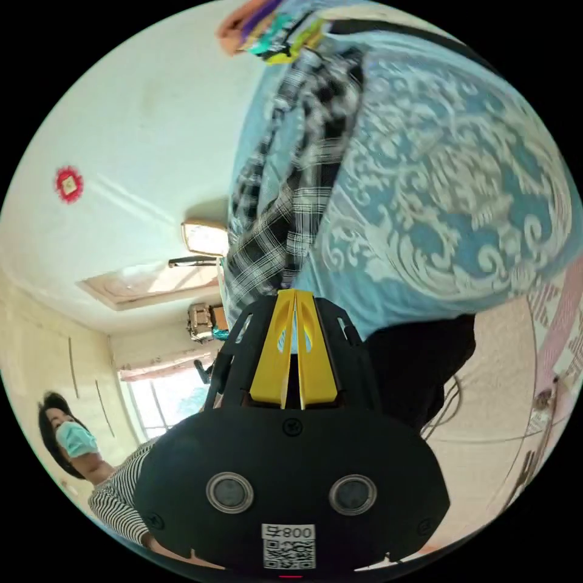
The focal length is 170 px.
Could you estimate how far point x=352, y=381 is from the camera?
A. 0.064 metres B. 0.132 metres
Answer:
A
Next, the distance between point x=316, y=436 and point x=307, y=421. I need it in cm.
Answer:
0.6 centimetres.
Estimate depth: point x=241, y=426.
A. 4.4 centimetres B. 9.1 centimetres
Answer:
A
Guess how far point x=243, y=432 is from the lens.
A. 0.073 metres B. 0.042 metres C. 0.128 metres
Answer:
B
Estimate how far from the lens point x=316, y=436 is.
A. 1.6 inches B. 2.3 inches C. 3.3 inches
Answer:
A
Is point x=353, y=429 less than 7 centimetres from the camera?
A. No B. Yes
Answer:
B
